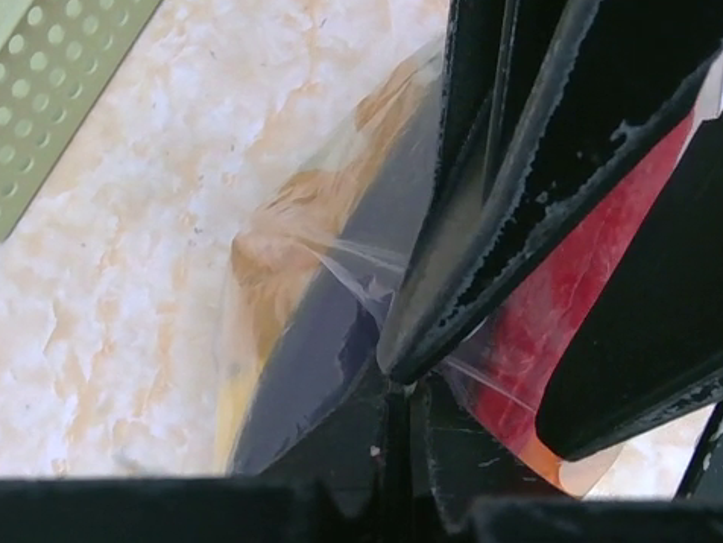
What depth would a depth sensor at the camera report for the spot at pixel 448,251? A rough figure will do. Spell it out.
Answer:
nine centimetres
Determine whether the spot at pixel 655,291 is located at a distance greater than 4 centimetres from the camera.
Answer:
yes
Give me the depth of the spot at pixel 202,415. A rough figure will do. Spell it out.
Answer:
thirty-three centimetres
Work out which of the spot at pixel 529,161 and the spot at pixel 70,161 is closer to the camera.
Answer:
the spot at pixel 529,161
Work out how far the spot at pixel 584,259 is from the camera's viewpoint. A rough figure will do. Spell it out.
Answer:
fifteen centimetres
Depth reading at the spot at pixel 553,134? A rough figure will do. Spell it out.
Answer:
seven centimetres
